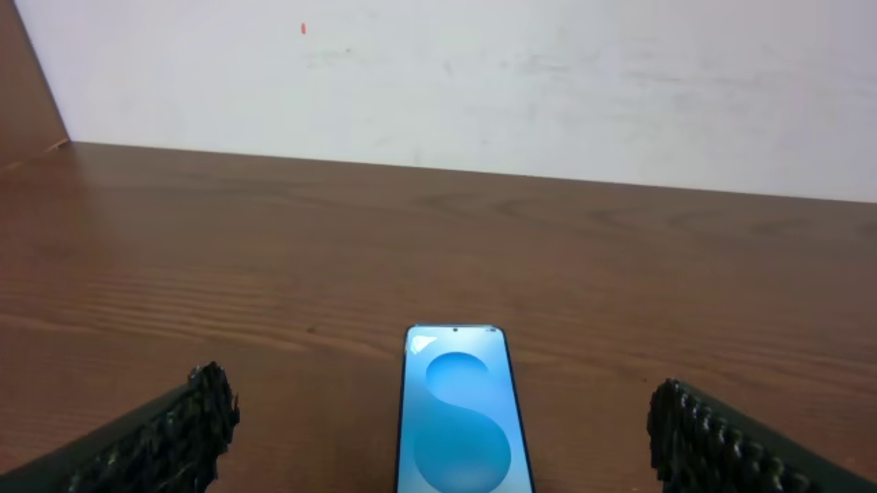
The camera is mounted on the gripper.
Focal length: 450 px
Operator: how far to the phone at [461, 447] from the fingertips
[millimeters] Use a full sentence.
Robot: From the end effector fingertips to the phone it is 183 millimetres.
